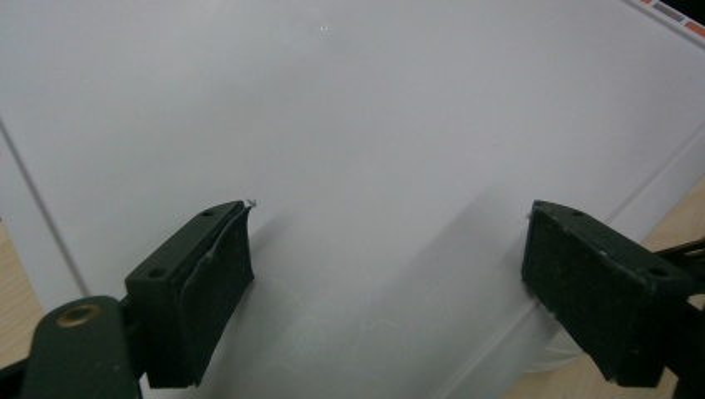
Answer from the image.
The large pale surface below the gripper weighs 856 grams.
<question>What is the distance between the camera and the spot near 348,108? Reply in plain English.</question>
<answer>The distance from the camera to the spot near 348,108 is 152 millimeters.</answer>
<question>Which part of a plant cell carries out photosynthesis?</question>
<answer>The chloroplast</answer>
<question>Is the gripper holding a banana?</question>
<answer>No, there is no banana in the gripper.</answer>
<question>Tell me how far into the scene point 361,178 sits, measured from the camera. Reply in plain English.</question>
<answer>Along the camera's viewing axis, point 361,178 is 136 millimeters out.</answer>
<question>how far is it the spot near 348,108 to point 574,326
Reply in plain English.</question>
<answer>The distance of the spot near 348,108 from point 574,326 is about 111 millimeters.</answer>
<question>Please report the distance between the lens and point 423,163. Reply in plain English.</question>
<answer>Measured from the camera, point 423,163 is 138 millimeters away.</answer>
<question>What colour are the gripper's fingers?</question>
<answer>Black or very dark green</answer>
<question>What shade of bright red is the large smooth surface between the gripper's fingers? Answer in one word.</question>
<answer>It's white.</answer>
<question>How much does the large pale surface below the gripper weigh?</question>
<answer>It weighs 856 grams.</answer>
